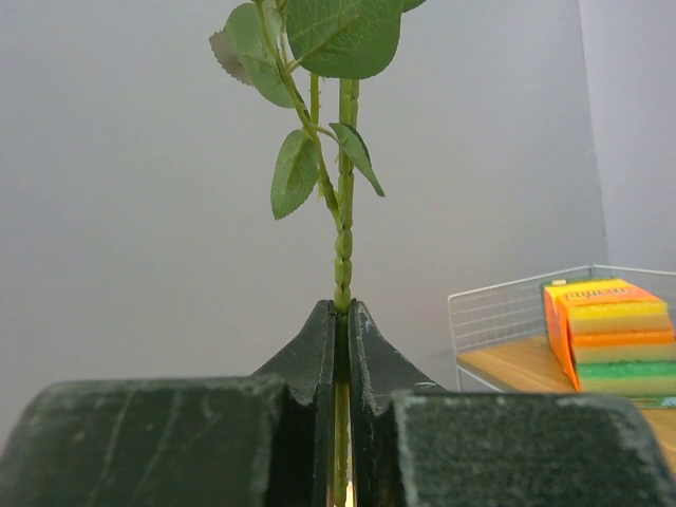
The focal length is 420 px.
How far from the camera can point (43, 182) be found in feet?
1.337

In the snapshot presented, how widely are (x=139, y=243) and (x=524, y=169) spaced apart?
1.492ft

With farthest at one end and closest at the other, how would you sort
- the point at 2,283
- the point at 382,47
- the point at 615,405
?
the point at 2,283 → the point at 382,47 → the point at 615,405

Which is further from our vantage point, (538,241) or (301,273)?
(538,241)

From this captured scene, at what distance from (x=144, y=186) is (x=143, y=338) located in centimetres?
15.9

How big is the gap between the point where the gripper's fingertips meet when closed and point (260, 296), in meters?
0.323

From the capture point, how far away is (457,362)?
0.455 metres

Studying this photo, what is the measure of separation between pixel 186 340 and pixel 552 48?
564mm

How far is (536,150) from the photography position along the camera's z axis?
51.8cm

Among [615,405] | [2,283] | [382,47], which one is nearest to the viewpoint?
[615,405]

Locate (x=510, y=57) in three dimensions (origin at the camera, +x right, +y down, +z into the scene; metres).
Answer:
(0.202, -0.249, 0.506)

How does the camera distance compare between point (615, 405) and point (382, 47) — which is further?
point (382, 47)

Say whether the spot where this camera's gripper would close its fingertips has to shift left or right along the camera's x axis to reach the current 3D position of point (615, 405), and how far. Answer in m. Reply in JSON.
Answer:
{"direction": "right", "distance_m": 0.023}

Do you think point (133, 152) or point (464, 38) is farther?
point (464, 38)

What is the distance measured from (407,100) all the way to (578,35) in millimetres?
254

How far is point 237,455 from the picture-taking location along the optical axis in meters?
0.030

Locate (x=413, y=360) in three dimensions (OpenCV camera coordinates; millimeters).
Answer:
(80, 121, 498)

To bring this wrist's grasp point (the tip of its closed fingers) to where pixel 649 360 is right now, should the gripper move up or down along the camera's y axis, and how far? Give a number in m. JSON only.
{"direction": "down", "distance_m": 0.058}

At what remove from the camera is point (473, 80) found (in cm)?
49.6

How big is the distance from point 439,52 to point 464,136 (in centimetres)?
10.2

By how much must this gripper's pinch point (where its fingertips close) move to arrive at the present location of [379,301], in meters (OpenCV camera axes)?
(0.040, 0.030, 0.335)

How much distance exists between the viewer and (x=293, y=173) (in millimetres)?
128

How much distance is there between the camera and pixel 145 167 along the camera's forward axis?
42.5 centimetres

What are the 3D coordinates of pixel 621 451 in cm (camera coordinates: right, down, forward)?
(2.0, 1.4, 3.0)

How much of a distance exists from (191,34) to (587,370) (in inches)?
19.17

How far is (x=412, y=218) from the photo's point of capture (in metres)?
0.487

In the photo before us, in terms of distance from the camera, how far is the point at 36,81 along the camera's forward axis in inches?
15.79
